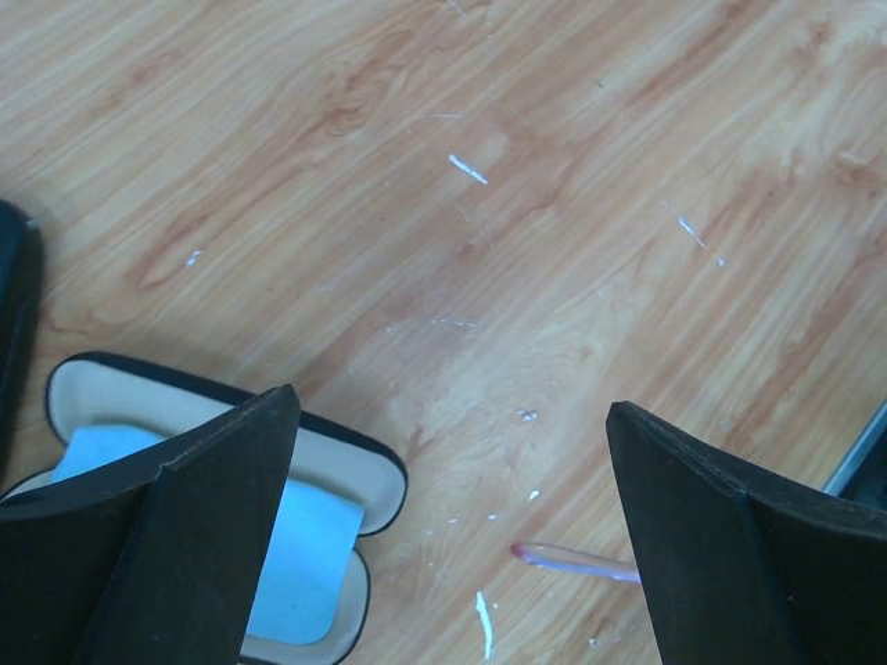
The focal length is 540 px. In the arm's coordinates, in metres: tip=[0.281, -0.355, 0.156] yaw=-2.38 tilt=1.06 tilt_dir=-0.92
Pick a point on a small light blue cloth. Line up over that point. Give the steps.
Small light blue cloth: pixel (315, 525)
Where the gripper would land: (398, 417)
Offset right in the picture ≈ -0.038 m
Offset up in the picture ≈ -0.053 m
Picture right, in the arm's axes = (cos(yaw), sin(yaw)) = (cos(-2.38), sin(-2.38)) = (-0.724, -0.690)
Picture up, in the arm's axes = (-sin(yaw), cos(yaw)) = (0.690, -0.724)
Move = offset right * picture right + offset up * picture up = -0.038 * (-0.724, -0.690) + (-0.053) * (0.690, -0.724) = (-0.009, 0.065) m
Target = tip + move = (0.281, -0.355) + (-0.009, 0.065) = (0.272, -0.290) m
Distance to move = sqrt((-0.009)^2 + 0.065^2) = 0.066 m
Lined up before the move (within 0.02 m)? 0.066 >= 0.02, so no
